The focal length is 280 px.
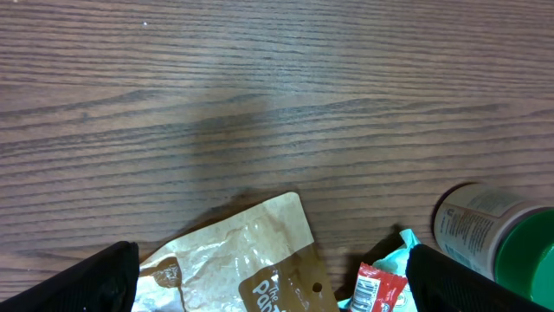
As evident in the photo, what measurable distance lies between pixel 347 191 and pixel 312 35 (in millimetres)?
119

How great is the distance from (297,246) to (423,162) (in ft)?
0.389

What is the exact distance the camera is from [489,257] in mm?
172

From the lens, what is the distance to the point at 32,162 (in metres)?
0.195

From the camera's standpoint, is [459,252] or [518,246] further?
[459,252]

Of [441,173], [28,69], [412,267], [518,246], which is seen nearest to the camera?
[412,267]

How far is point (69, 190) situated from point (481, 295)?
0.238 m

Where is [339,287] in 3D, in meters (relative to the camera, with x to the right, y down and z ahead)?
(0.054, 0.109, 0.230)

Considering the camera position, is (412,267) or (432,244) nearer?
(412,267)

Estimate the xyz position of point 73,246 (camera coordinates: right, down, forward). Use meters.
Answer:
(-0.149, 0.068, 0.206)

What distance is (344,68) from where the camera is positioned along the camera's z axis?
0.203m

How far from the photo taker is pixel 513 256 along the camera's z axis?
0.158 meters

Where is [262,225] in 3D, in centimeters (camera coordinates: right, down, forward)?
(-0.9, 5.2, 20.4)

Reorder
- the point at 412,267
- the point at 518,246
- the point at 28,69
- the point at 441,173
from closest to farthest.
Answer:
1. the point at 412,267
2. the point at 518,246
3. the point at 28,69
4. the point at 441,173

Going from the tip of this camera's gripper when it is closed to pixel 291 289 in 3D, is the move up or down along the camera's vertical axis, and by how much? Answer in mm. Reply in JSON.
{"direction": "down", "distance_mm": 64}

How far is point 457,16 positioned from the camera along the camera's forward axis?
0.204m

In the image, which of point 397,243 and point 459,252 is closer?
point 459,252

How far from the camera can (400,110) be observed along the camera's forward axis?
21.1 centimetres

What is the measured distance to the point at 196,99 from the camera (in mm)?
198

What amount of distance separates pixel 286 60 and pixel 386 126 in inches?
3.56

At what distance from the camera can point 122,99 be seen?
193mm

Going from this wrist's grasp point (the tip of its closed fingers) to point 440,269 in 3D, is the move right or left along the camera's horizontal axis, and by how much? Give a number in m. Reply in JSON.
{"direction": "right", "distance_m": 0.046}

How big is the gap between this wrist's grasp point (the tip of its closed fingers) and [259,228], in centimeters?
11.0

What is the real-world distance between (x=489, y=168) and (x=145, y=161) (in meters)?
0.268

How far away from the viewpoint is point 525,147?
22.5 cm

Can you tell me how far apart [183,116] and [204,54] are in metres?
0.046

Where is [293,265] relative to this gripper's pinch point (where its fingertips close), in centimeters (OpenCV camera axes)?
(1.4, 4.7, 11.1)
